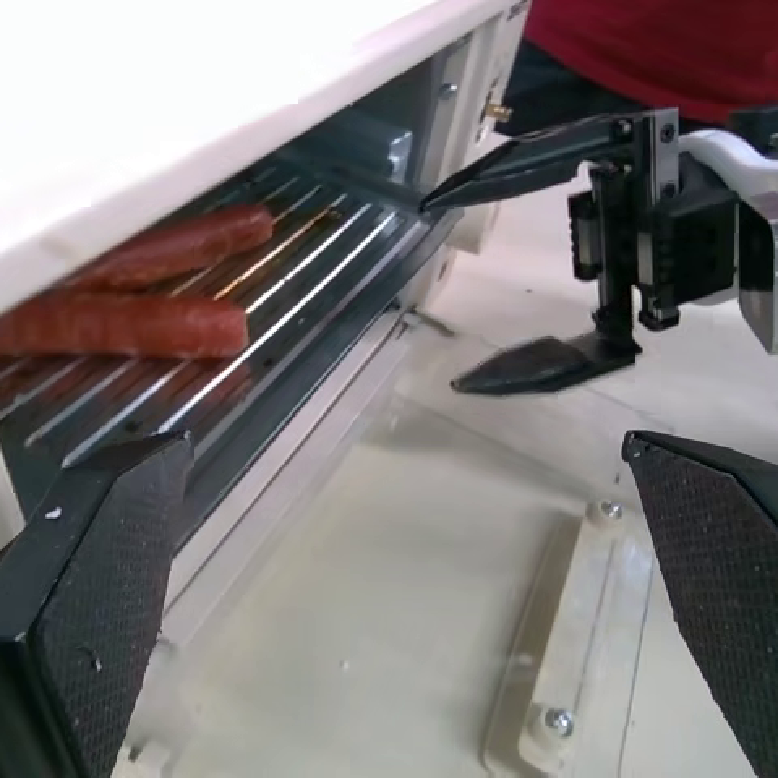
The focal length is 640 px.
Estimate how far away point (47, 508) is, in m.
0.074
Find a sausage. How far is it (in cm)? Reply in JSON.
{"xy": [60, 323], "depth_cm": 20.2}
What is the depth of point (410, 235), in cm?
30.2
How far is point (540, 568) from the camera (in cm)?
28.1
